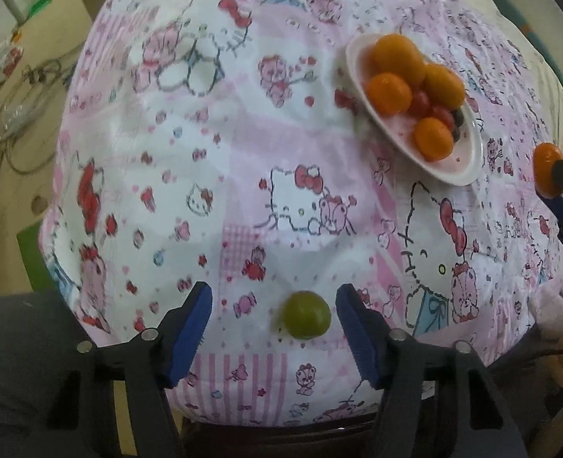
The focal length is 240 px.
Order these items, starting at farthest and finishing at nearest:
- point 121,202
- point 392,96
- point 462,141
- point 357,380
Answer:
point 462,141 → point 392,96 → point 357,380 → point 121,202

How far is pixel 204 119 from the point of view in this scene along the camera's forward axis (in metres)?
0.148

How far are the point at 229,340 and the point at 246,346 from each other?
12 mm

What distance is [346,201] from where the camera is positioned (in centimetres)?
18.0

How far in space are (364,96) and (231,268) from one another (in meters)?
0.170

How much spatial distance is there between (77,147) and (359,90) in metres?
0.253

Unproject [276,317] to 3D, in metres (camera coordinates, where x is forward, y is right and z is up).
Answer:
(0.151, -0.003, -0.059)

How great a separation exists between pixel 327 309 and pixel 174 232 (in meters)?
0.106

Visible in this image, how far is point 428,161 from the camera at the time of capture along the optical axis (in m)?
0.199

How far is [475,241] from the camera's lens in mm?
198

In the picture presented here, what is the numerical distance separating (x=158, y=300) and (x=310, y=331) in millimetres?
96

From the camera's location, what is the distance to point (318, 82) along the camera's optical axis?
179mm

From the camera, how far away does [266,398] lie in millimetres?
141

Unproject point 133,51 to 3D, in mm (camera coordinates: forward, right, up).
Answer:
(137, -129, 156)

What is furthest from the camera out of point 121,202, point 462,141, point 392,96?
point 462,141

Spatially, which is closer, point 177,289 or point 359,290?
point 177,289

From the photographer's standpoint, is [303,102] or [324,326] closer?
[324,326]

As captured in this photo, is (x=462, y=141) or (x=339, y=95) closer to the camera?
(x=339, y=95)

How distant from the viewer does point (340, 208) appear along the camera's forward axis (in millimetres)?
178

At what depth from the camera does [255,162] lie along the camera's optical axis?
161 millimetres

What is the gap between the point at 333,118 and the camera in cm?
18.2

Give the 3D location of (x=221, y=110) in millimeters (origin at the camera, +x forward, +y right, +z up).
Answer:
(151, -42, 84)

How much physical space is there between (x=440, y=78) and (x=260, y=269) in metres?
0.267
